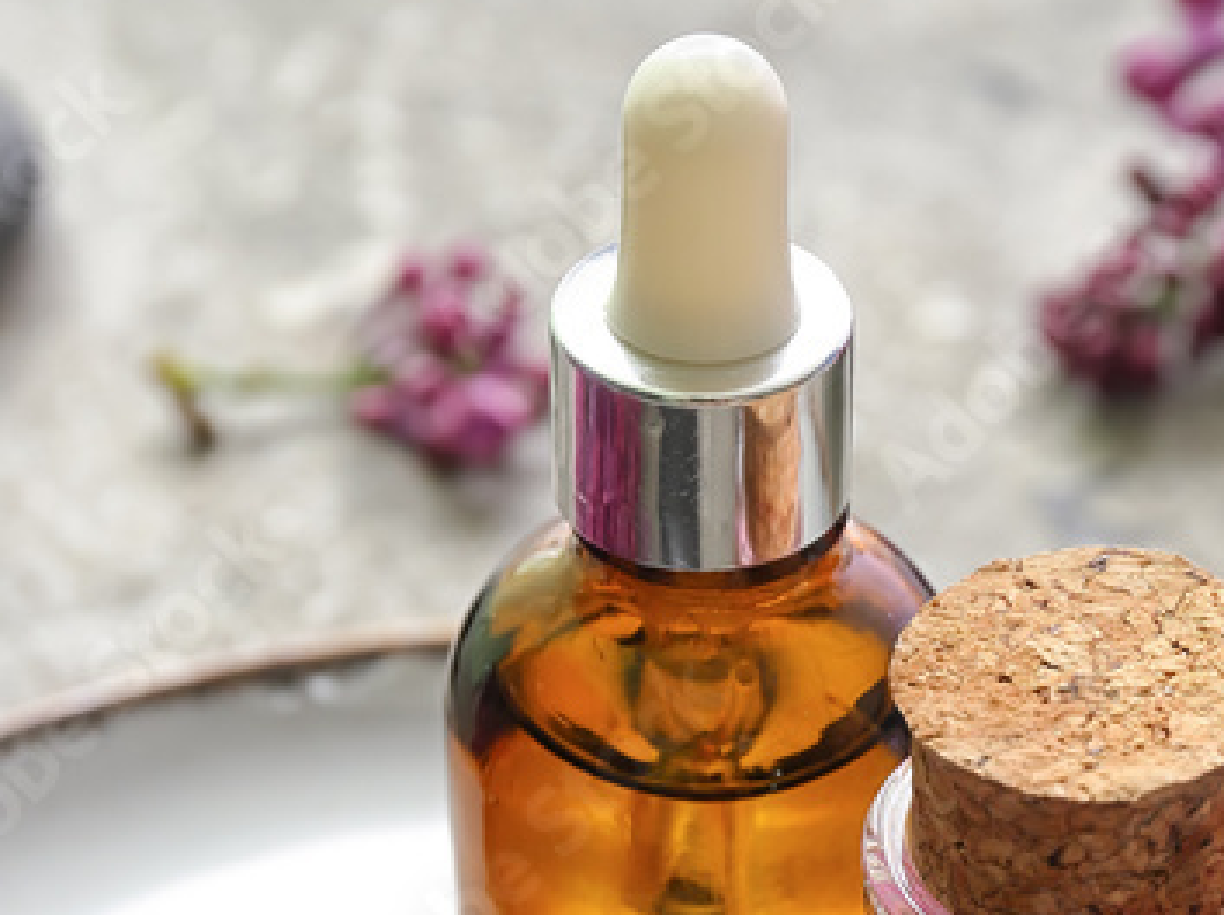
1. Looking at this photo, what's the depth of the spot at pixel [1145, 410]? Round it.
It's 54 cm away.
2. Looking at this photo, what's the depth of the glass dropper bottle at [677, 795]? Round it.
It's 38 cm away.
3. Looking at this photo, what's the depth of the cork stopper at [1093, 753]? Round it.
It's 34 cm away.
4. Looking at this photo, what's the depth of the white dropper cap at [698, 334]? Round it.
It's 35 cm away.
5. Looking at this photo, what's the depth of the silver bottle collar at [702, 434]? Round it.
It's 35 cm away.
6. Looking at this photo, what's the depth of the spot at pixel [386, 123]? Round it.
It's 58 cm away.
